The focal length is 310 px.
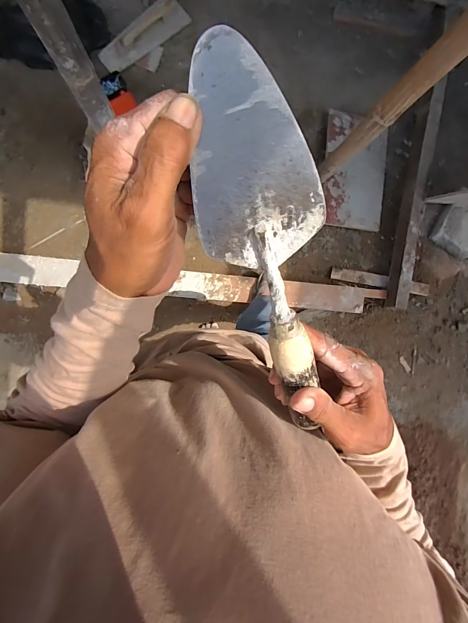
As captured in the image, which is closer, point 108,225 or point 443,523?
point 108,225

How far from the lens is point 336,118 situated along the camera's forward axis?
4.317ft

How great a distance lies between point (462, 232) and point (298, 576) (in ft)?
5.08

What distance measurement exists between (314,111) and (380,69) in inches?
18.09

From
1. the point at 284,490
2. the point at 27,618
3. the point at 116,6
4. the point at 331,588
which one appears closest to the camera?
the point at 27,618

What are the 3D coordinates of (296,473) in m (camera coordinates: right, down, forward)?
(0.050, 0.128, 0.242)

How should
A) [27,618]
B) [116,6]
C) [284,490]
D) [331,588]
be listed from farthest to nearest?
[116,6] > [284,490] > [331,588] > [27,618]

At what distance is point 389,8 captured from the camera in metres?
1.28

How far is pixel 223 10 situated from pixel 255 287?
1180 millimetres

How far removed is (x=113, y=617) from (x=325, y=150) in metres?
1.53

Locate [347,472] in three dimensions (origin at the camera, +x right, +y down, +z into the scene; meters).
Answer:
(0.100, 0.142, 0.269)

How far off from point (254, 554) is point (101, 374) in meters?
0.19

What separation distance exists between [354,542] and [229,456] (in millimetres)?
104

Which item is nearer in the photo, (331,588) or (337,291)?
(331,588)

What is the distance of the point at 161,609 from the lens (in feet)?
0.50

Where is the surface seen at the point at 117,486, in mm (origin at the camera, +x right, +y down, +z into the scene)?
(-80, 119, 208)

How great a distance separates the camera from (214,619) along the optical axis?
15.0 centimetres

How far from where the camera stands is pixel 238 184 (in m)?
0.20

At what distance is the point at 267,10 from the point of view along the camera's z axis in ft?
4.29

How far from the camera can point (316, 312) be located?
1.38 meters

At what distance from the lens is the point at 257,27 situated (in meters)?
1.29

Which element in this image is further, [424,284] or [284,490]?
[424,284]

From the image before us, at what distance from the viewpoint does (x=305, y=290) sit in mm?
1320
